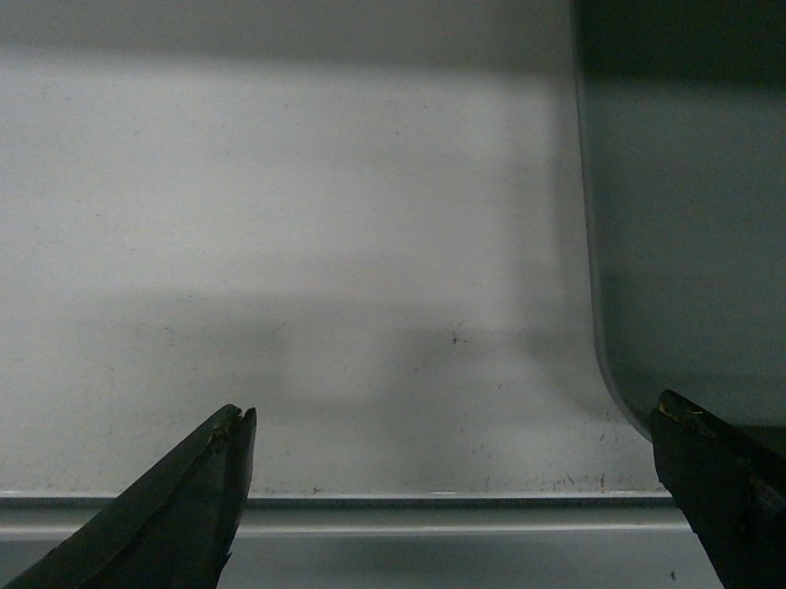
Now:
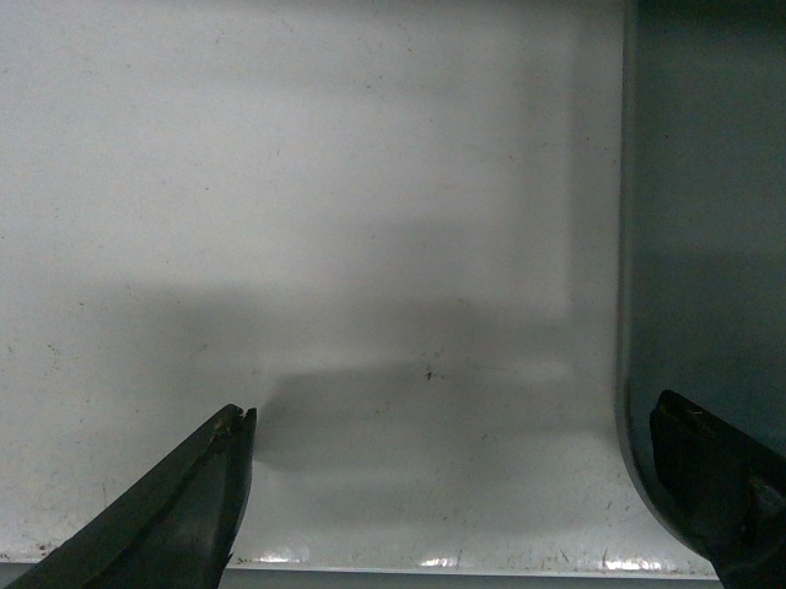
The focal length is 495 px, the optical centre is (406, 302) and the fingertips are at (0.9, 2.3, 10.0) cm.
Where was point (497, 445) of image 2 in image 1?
[511, 393]
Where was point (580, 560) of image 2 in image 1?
[583, 482]
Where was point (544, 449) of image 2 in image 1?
[548, 395]
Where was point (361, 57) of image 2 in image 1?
[391, 113]
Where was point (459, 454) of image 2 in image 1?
[482, 400]
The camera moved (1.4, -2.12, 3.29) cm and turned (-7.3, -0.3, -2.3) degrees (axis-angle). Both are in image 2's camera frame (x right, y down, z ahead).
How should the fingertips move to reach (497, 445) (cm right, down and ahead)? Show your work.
Same point in image 1: (511, 393)
Lens distortion: small
Corrected for the turn = (511, 393) rotated by (7.3, 0.3, 2.3) degrees = (510, 333)
Disparity in y = 333 - 445 = -112 px
Pixels from centre = 333 - 302 = 31 px
Depth = (focal length * move down - pixels from centre * move ahead) / disparity = (495 * (-2.12) - 31 * 3.29) / (-112) = (-1049.4 - 101.99) / (-112) = -1151.39 / (-112) = 10.3 cm
Right of the camera = (x - centre x) * depth / focal length = (497 - 406) * 10.3 / 495 = 1.9 cm
Down from the camera = (y - centre y) * depth / focal length = (445 - 302) * 10.3 / 495 = 3.0 cm
Offset = (right, down, depth) - fingertips = (1.9, 3.0, 10.3) - (0.9, 2.3, 10.0) = (1.0, 0.7, 0.3) cm
Is that point where the fingertips would close? yes
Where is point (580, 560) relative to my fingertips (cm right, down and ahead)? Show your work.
Same point in image 1: (583, 482)
Lens distortion: small
Corrected for the turn = (583, 482) rotated by (7.3, 0.3, 2.3) degrees = (573, 420)
Disparity in y = 420 - 560 = -140 px
Pixels from centre = 420 - 302 = 118 px
Depth = (focal length * move down - pixels from centre * move ahead) / disparity = (495 * (-2.12) - 118 * 3.29) / (-140) = (-1049.4 - 388.22) / (-140) = -1437.62 / (-140) = 10.3 cm
Right of the camera = (x - centre x) * depth / focal length = (580 - 406) * 10.3 / 495 = 3.6 cm
Down from the camera = (y - centre y) * depth / focal length = (560 - 302) * 10.3 / 495 = 5.4 cm
Offset = (right, down, depth) - fingertips = (3.6, 5.4, 10.3) - (0.9, 2.3, 10.0) = (2.7, 3.1, 0.3) cm
Is that point where the fingertips would close? no
